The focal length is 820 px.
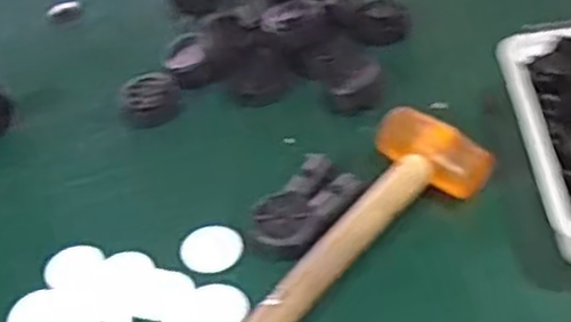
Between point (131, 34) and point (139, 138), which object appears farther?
point (131, 34)

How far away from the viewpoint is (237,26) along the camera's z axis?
2.766 feet

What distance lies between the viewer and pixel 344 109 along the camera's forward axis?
80.2cm

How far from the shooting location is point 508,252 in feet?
2.22

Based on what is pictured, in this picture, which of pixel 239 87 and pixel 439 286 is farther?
pixel 239 87

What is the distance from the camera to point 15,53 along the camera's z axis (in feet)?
3.07

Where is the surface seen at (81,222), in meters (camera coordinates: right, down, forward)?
(-0.186, 0.056, 0.747)

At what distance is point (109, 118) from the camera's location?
0.83 m

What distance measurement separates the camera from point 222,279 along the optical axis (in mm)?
691

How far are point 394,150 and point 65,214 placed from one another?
0.31 m

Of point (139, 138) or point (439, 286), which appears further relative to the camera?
point (139, 138)

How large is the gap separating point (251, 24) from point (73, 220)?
0.28m

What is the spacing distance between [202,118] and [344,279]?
239mm

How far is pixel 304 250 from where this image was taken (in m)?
0.69

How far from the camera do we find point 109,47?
3.018 feet

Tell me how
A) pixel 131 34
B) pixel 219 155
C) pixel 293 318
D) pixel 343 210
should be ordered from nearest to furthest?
1. pixel 293 318
2. pixel 343 210
3. pixel 219 155
4. pixel 131 34

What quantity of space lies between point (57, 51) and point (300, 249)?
1.350 feet

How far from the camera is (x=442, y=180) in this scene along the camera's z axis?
2.292 ft

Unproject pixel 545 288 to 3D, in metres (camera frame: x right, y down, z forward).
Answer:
(0.210, 0.103, 0.657)

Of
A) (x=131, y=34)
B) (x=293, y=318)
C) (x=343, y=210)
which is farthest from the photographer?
(x=131, y=34)

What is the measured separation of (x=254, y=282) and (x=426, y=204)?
0.530ft

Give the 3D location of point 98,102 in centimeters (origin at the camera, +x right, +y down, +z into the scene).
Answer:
(-19.2, -6.0, 85.0)

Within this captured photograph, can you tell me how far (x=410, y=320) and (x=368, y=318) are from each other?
0.116 feet
